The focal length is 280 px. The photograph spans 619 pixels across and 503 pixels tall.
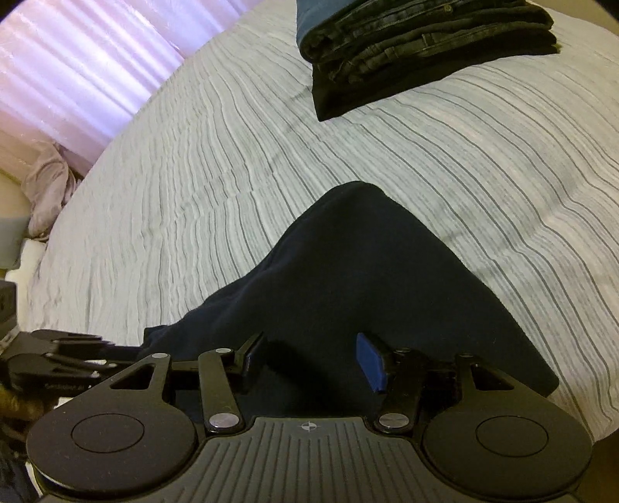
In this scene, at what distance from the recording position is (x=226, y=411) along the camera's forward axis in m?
0.06

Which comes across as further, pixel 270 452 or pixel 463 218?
pixel 463 218

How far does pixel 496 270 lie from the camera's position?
5.87 inches

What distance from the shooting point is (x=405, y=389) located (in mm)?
70

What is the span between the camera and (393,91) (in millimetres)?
258

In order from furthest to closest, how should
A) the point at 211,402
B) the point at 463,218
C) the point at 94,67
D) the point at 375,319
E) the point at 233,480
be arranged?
the point at 94,67 → the point at 463,218 → the point at 375,319 → the point at 211,402 → the point at 233,480

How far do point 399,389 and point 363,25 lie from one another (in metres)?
0.33

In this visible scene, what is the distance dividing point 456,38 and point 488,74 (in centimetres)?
5.8

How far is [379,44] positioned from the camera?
24.1 centimetres

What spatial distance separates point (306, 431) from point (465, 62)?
34.0 cm

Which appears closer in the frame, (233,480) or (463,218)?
(233,480)

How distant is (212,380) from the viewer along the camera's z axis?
0.242ft

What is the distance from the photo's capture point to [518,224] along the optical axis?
15.0 cm

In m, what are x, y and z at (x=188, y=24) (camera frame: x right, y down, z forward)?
(-0.681, -1.379, 1.158)

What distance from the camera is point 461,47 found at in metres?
0.21

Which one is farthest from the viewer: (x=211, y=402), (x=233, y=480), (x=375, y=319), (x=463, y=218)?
(x=463, y=218)

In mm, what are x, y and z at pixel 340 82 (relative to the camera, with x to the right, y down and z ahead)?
(43, -209, 293)

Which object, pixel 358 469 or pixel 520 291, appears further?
pixel 520 291

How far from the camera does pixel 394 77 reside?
25.9 cm

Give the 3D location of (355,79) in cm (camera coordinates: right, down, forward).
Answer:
(6.0, -20.8, 28.3)

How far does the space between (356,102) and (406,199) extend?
151 mm

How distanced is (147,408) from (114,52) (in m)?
1.93

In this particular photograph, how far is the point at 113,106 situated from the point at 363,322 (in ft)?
6.46
